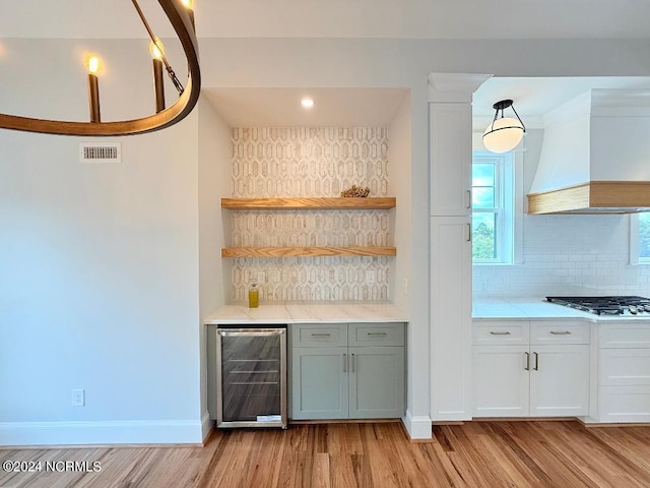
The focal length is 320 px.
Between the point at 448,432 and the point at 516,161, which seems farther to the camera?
the point at 516,161

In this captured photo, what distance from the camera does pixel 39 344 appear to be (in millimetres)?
2348

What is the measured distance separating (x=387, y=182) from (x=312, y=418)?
7.10ft

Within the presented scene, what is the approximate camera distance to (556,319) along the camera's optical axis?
2549mm

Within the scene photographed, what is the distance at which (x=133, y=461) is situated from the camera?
2209 millimetres

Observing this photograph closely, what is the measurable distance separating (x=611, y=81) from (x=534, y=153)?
0.85 m

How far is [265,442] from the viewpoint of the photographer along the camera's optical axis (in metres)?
2.40

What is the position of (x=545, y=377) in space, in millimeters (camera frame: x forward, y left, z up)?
(2557, -1739, -1051)

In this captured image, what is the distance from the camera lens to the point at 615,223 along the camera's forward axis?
10.6 feet

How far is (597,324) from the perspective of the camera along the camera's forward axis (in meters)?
2.52

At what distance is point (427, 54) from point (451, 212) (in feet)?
3.83

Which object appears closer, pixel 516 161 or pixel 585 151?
pixel 585 151

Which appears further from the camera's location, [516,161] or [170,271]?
[516,161]

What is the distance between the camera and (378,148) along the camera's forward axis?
315 centimetres

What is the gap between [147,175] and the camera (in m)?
2.36

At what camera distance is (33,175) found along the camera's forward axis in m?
2.33

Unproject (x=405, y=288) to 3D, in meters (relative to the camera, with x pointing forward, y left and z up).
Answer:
(2.54, -0.63, -0.35)

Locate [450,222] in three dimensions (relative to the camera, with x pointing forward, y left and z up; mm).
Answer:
(2383, -920, 160)

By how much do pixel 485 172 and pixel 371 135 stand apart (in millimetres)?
1287

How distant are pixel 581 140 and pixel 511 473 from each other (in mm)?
2629

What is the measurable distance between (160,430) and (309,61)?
2884 mm
